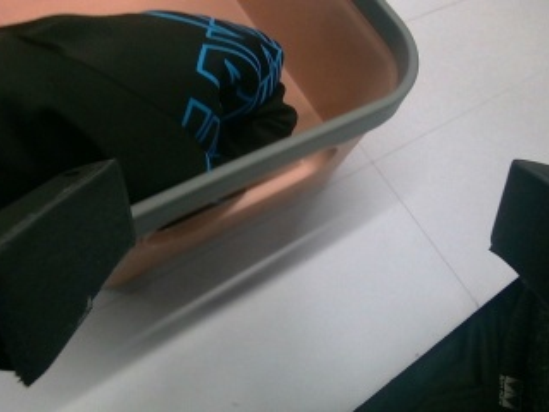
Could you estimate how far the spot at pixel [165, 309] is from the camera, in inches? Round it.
Around 7 in.

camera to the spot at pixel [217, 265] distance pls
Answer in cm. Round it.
Looks like 20 cm.

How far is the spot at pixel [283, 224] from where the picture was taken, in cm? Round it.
Around 22 cm.

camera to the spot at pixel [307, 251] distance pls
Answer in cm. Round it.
The spot at pixel [307, 251] sits about 21 cm away.

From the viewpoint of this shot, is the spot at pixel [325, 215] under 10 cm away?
No.

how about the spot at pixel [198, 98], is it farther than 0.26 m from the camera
No.

